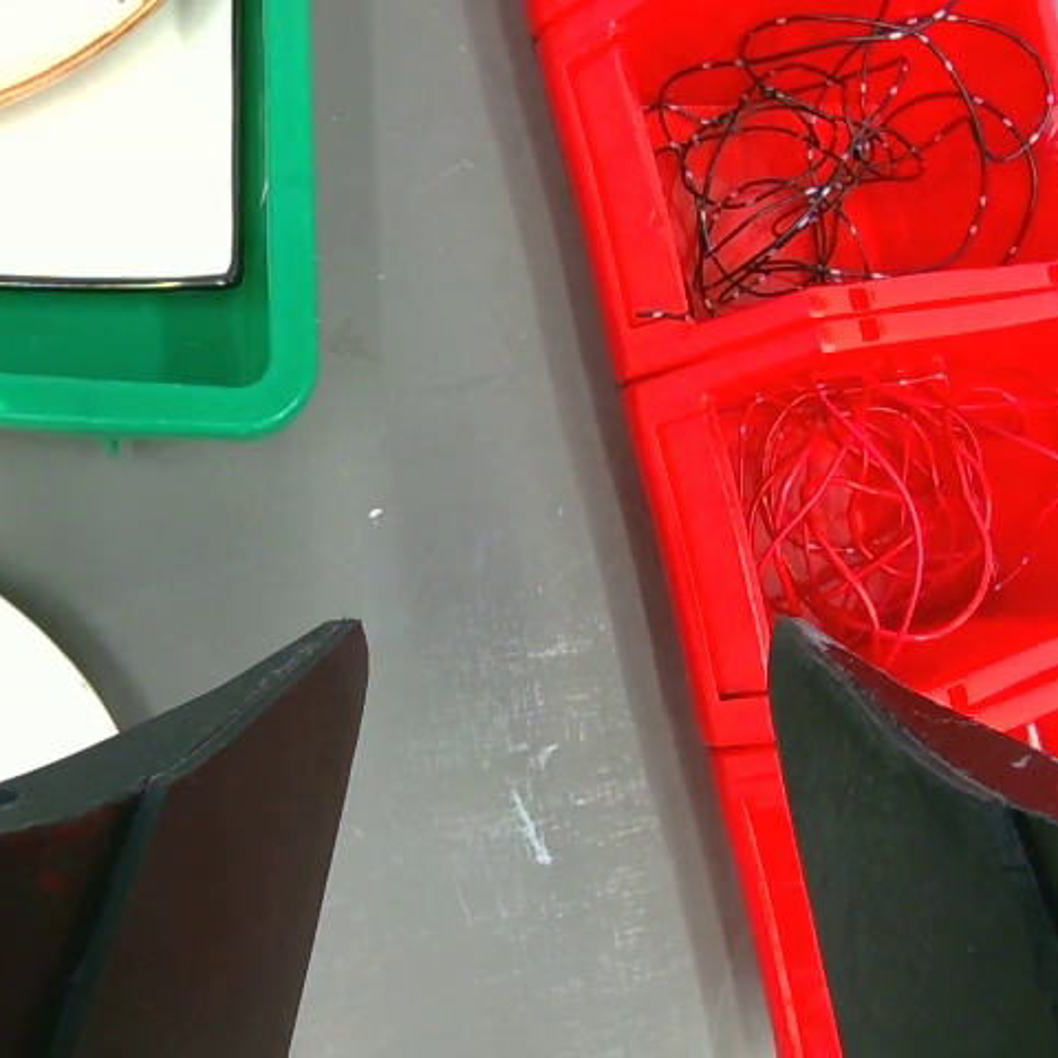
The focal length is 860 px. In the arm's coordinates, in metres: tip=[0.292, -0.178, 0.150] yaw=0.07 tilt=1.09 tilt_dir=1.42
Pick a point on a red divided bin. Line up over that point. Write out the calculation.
Red divided bin: at (611, 54)
Going straight down, the gripper lands at: (401, 661)
Gap right in the image: about 0.050 m
Gap up in the image: about 0.191 m
Image right, in the arm's axes = (cos(yaw), sin(yaw)) = (cos(0.07), sin(0.07)) = (0.998, 0.070)
Image up, in the arm's axes = (-sin(yaw), cos(yaw)) = (-0.070, 0.998)
Move = gap right * image right + gap up * image up = 0.050 * (0.998, 0.070) + 0.191 * (-0.070, 0.998) = (0.037, 0.194) m
Goal = tip + move = (0.292, -0.178) + (0.037, 0.194) = (0.329, 0.016) m
Distance to move = sqrt(0.037^2 + 0.194^2) = 0.197 m
Lined up already (within 0.02 m)? 0.197 >= 0.02, so no
